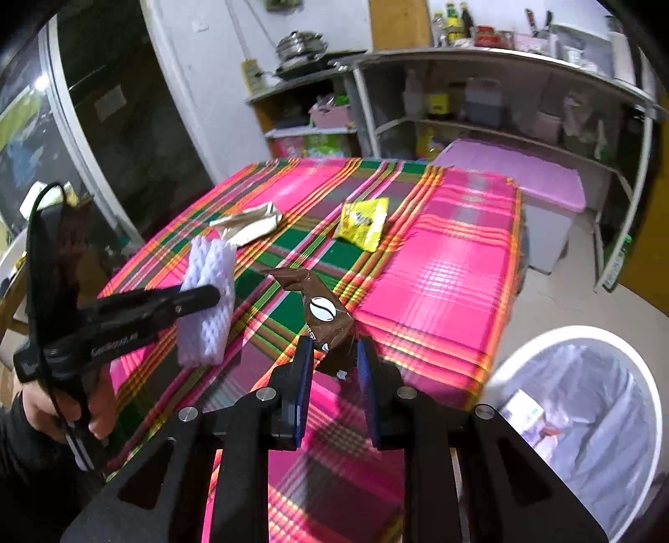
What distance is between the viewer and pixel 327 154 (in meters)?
1.200

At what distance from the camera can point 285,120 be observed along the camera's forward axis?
1211mm

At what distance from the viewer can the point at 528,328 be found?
0.615 m

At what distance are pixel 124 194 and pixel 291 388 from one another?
2879mm

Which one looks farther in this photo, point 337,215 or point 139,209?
point 139,209

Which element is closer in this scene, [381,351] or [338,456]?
[338,456]

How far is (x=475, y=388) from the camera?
0.440 feet

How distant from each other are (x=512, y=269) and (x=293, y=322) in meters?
0.196

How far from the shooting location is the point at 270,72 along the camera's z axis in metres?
1.092

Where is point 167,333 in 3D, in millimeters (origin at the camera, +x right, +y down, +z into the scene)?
(-183, 59, 239)

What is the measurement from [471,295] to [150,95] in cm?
297.6

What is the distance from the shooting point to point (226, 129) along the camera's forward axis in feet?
3.783

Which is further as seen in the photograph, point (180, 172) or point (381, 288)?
point (180, 172)

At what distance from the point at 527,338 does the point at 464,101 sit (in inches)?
37.19

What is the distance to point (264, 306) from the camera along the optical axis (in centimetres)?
23.0

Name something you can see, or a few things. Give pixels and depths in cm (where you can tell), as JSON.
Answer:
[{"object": "brown coffee-bean wrapper", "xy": [324, 318], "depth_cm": 12.7}, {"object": "white bin", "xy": [586, 418]}]

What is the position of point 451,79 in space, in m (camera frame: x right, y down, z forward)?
(0.495, -0.839, 0.740)

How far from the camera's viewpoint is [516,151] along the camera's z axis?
71.7 centimetres
